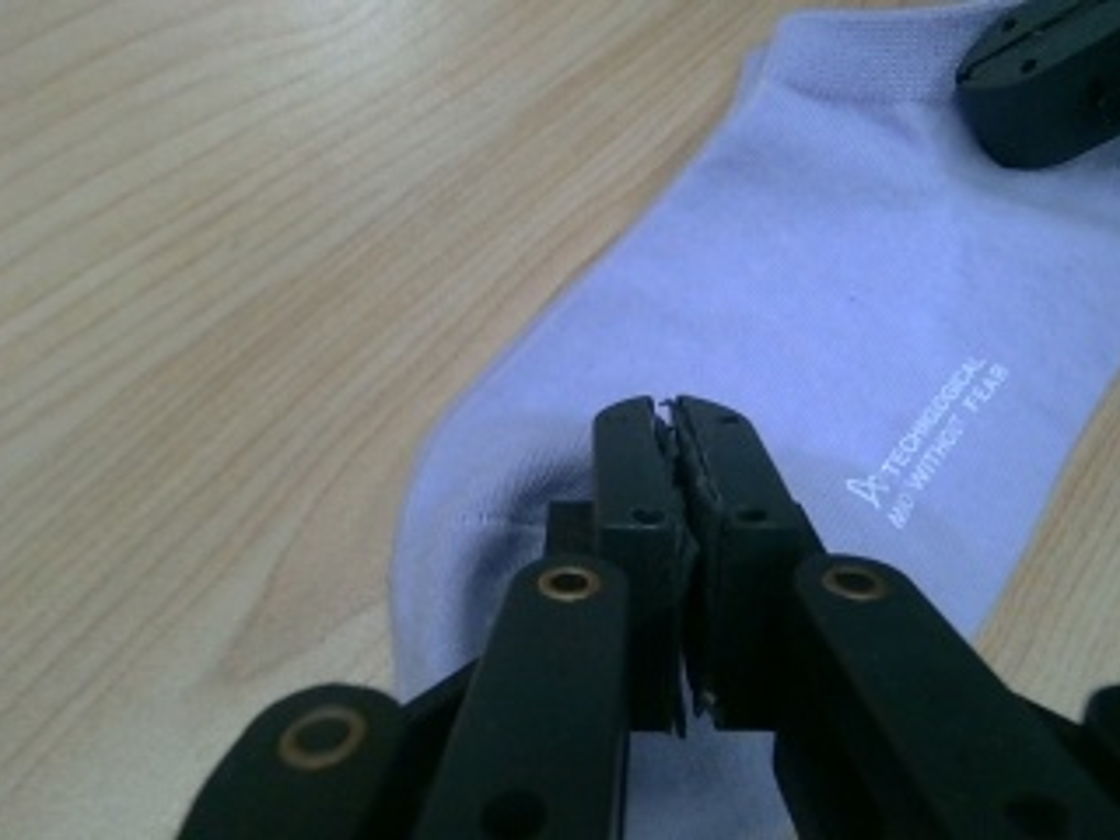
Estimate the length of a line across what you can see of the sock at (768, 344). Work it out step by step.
Physical span ≈ 8.4 cm
Opposite edges: (633, 228), (1016, 556)
Apparent span = √((1016 - 633)² + (556 - 228)²) = 504 px
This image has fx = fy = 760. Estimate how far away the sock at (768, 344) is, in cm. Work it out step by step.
Distance from the camera = focal length × physical span / apparent span = 760 × 8.4 / 504 = 12.7 cm
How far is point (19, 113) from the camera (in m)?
0.146
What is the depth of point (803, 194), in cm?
14.3
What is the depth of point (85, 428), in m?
0.120
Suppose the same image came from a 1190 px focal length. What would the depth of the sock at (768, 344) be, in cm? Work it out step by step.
Distance from the camera = focal length × physical span / apparent span = 1190 × 8.4 / 504 = 19.8 cm
